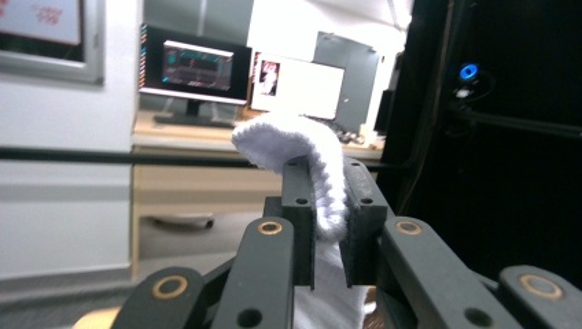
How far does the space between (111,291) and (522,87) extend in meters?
2.029

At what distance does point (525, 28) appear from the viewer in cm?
126.7

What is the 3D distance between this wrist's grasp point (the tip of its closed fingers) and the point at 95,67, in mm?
1397

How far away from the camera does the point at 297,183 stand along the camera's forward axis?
0.305 feet

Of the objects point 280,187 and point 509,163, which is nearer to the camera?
point 509,163

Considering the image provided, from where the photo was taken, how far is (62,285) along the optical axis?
4.313 feet

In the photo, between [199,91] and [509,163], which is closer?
[509,163]

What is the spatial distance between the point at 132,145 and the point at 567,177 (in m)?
1.778

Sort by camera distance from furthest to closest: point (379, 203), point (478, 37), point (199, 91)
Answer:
point (199, 91) → point (478, 37) → point (379, 203)

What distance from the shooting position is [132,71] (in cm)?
124.1

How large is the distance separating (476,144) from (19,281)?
2165 millimetres

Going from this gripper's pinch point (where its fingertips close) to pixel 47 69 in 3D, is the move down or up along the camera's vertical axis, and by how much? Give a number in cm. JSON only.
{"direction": "up", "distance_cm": 37.4}

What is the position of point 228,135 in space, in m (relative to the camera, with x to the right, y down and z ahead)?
(-0.324, -0.153, 1.535)

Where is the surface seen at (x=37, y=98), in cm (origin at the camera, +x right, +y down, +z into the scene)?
(-98.0, -25.8, 114.1)

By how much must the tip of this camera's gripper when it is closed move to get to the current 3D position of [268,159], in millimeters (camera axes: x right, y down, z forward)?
(-20, -10, 21)

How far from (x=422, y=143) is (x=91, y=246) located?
1694mm

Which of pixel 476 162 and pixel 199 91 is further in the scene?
pixel 199 91

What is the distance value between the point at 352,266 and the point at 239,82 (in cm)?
182.8

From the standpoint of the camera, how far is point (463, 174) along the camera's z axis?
1.522 m

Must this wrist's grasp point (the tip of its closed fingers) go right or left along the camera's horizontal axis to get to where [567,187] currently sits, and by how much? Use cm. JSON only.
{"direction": "right", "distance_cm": 105.5}

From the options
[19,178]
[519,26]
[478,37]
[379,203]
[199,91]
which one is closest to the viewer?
[379,203]

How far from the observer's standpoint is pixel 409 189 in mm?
1609

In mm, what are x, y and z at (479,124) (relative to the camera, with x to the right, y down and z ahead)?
(911, -197, 1433)

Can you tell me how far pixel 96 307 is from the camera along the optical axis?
124.4 centimetres

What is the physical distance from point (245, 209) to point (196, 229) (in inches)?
22.61

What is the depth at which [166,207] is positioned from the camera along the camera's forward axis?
1476 mm

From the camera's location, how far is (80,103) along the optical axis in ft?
3.933
